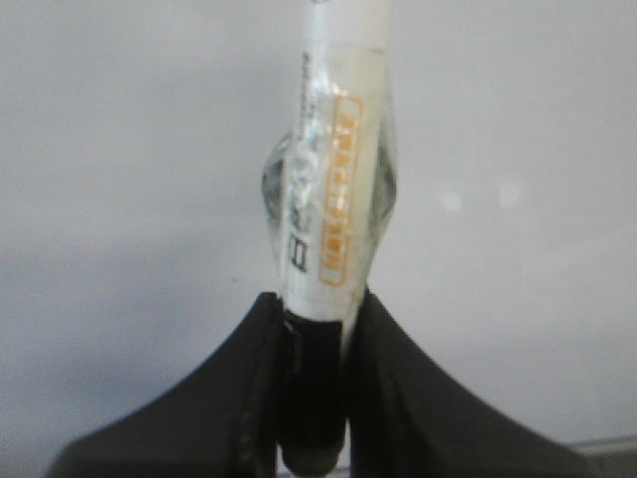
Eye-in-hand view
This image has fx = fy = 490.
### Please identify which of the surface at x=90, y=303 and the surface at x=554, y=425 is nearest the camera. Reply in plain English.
The closer one is the surface at x=90, y=303.

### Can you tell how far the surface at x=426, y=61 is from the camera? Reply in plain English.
About 6.9 inches.

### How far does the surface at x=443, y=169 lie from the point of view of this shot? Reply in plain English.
About 8.0 inches.

